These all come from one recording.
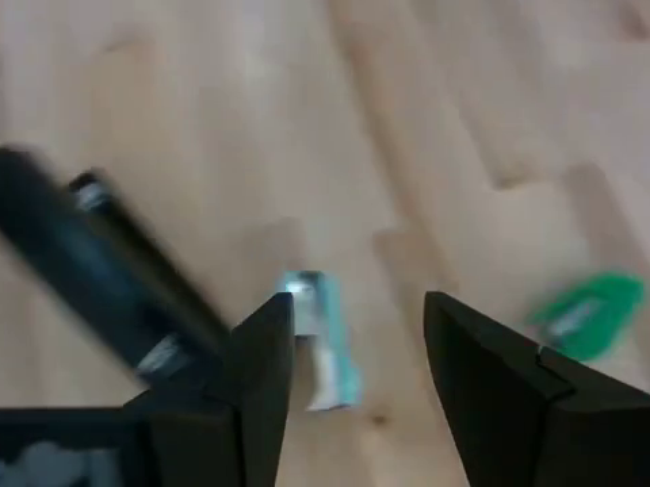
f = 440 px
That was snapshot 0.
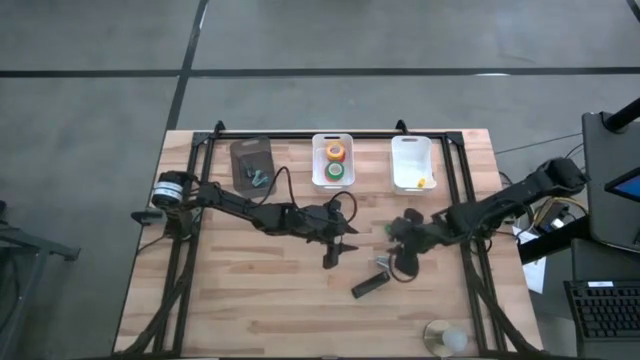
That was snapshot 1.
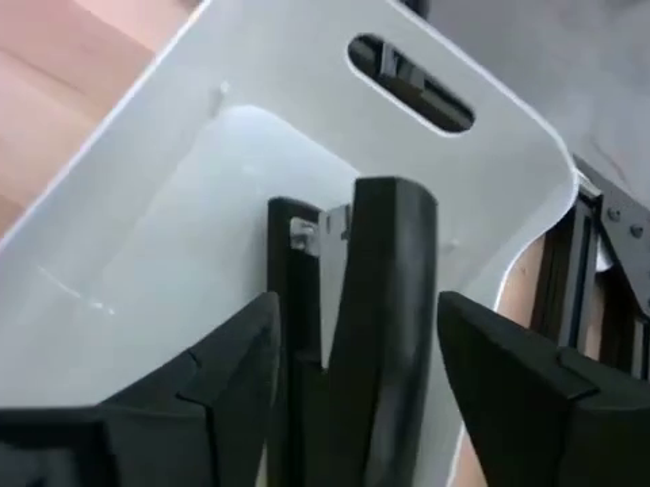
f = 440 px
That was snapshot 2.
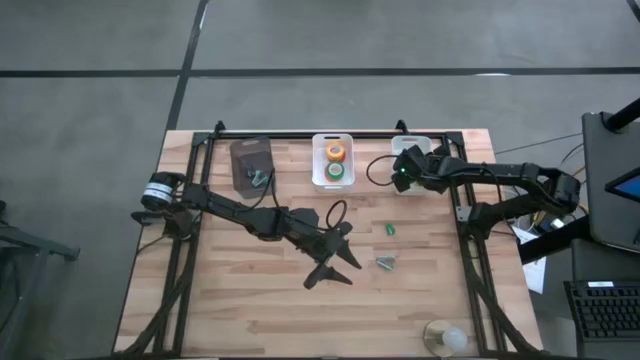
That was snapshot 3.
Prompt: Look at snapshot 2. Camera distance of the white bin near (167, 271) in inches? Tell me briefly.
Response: The camera is 6.5 inches from the white bin near (167, 271).

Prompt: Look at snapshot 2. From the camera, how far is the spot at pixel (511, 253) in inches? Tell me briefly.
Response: 6.5 inches.

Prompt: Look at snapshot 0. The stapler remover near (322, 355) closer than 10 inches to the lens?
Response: Yes.

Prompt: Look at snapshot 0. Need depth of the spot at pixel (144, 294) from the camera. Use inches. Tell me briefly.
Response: About 5.9 inches from the camera.

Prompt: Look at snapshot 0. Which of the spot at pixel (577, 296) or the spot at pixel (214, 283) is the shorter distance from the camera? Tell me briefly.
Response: That would be the spot at pixel (577, 296).

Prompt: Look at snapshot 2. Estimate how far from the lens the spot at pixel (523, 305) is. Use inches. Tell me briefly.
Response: Its depth is about 9.4 inches.

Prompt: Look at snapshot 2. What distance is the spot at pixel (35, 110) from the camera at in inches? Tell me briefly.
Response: Approximately 6.7 inches.

